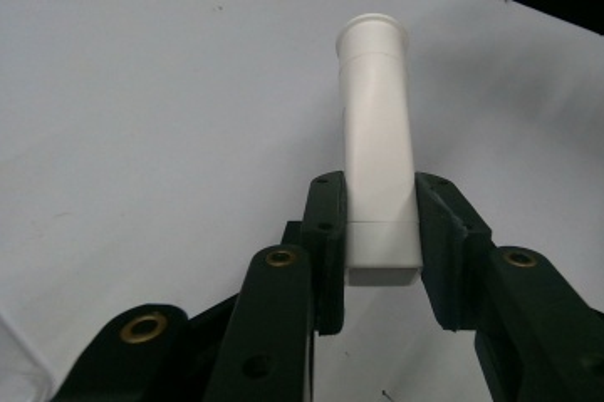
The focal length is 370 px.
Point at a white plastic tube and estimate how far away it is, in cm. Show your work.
Position in the image: (376, 159)
Edge pixels: (346, 151), (412, 148)
Size in the image = √((412 − 346)² + (151 − 148)²) = 66 px
True size ≈ 1.8 cm
Depth = focal length × true size ÷ size in the image = 370 × 1.8 ÷ 66 = 10.1 cm
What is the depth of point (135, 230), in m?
0.148
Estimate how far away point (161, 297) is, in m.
0.135
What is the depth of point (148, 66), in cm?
20.2
